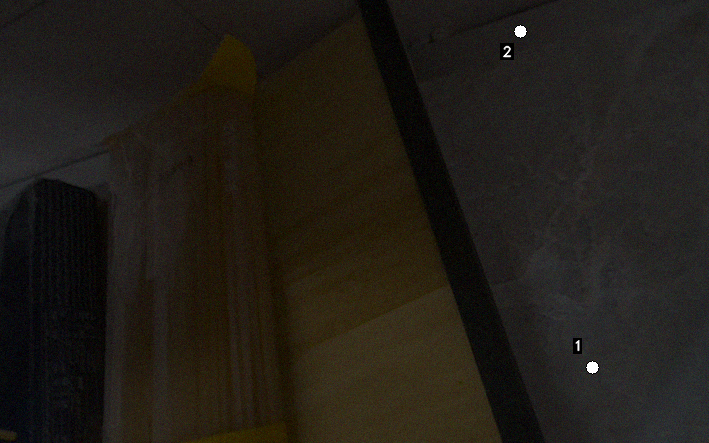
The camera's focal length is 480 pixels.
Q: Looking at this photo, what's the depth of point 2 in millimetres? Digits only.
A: 186
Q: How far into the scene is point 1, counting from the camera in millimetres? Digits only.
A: 143
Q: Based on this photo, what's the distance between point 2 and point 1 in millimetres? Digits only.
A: 123
